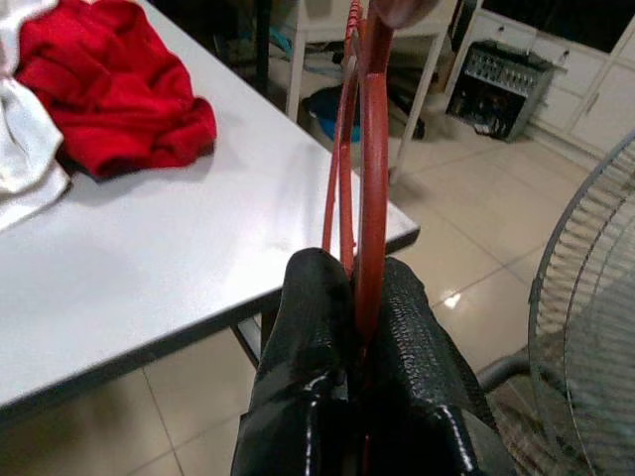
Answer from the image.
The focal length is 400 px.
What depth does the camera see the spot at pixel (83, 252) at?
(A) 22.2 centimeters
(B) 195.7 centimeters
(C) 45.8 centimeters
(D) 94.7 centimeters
(A) 22.2 centimeters
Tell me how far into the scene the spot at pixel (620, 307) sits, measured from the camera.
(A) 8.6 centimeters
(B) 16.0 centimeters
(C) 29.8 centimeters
(C) 29.8 centimeters
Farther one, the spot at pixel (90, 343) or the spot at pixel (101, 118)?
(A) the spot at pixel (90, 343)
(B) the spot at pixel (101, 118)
(B) the spot at pixel (101, 118)
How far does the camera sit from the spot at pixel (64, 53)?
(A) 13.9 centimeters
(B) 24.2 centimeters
(B) 24.2 centimeters
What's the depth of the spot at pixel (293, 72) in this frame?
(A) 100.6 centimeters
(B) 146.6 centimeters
(A) 100.6 centimeters
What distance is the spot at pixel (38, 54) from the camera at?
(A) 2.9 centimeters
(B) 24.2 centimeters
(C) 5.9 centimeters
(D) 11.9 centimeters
(B) 24.2 centimeters
